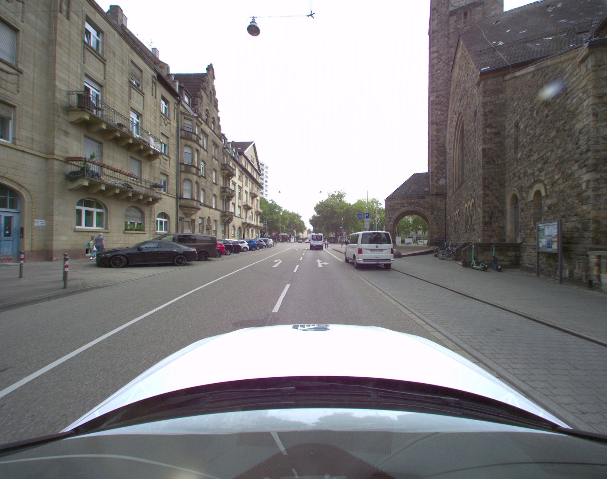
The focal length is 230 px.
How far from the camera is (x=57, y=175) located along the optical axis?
12.0 m

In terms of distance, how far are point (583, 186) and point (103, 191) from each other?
22551 mm

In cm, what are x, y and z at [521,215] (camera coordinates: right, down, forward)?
(999, -105, 1062)

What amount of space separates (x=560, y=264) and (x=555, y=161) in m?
3.66

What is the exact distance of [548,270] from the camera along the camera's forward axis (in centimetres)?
820

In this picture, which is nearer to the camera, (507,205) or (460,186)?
(507,205)

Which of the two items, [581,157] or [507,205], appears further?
[507,205]

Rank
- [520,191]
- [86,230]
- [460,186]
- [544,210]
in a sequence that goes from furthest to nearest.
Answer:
[460,186] → [86,230] → [520,191] → [544,210]

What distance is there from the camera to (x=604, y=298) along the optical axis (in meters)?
5.27

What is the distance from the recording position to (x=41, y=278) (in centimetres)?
816

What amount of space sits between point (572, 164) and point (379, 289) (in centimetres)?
720

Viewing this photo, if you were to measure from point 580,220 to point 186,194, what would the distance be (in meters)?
27.8

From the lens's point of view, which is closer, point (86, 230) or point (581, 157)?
point (581, 157)

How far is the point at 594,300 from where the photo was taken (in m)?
5.08

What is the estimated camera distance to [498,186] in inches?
495

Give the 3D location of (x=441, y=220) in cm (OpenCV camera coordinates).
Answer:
(1625, -209, 2766)

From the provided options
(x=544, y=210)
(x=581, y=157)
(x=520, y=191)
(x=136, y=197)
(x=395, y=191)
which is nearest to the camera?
(x=581, y=157)

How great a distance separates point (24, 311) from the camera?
5089 millimetres

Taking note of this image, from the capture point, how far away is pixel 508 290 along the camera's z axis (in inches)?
245

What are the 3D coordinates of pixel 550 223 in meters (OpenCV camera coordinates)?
(8.20, -0.48, 7.68)

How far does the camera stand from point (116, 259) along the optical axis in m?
11.4

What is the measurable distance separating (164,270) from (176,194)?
14744 mm

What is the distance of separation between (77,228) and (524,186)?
23.5 meters
